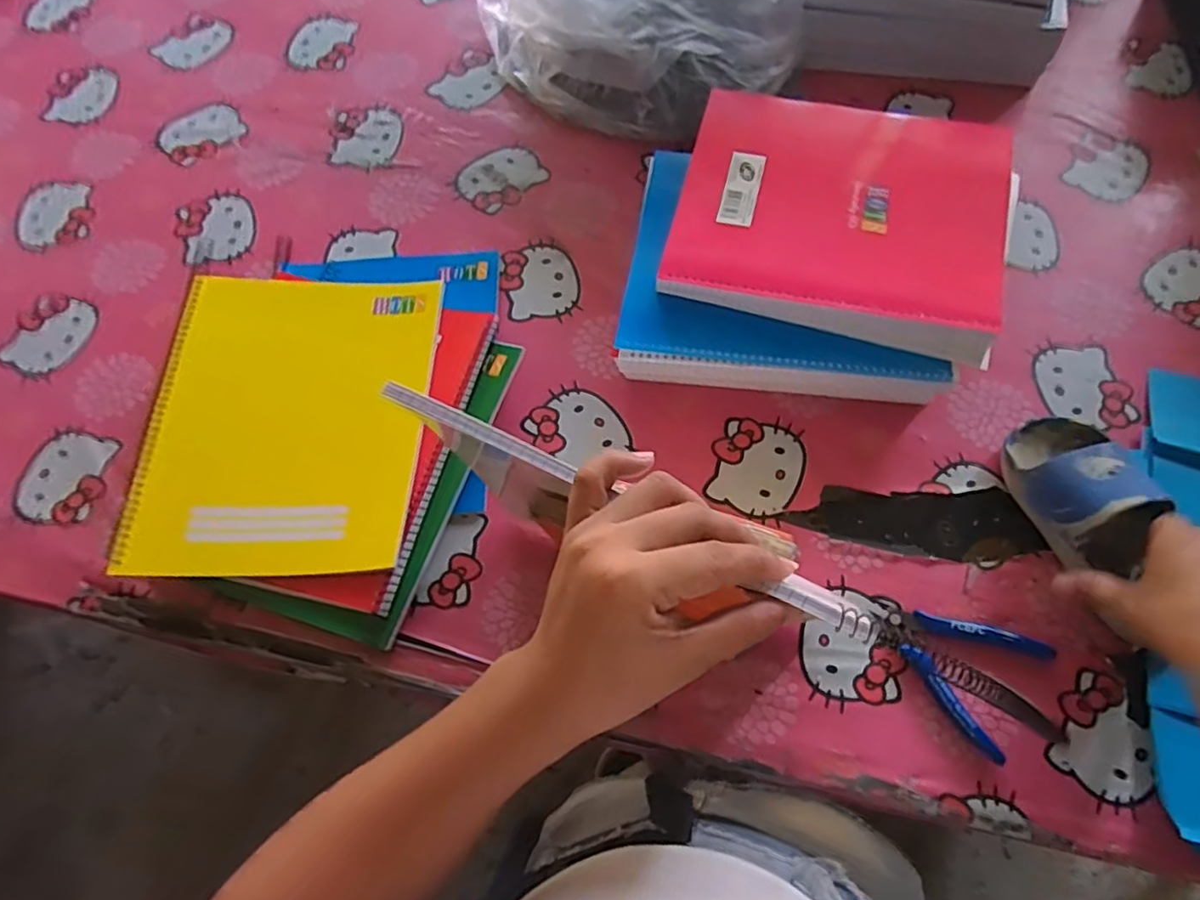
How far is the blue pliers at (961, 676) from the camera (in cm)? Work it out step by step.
Opposite edges: (867, 613), (1003, 765)
Actual span parallel to the image plane ≈ 14.3 cm
Span in the image = √((1003 − 867)² + (765 − 613)²) = 204 px
Focal length ≈ 640 px
Depth = focal length × actual span ÷ span in the image = 640 × 14.3 ÷ 204 = 44.9 cm
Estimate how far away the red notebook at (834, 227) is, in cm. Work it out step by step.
Opposite edges: (685, 175), (1005, 252)
Actual span parallel to the image plane ≈ 25.9 cm
Span in the image = √((1005 − 685)² + (252 − 175)²) = 329 px
Depth = focal length × actual span ÷ span in the image = 640 × 25.9 ÷ 329 = 50.4 cm
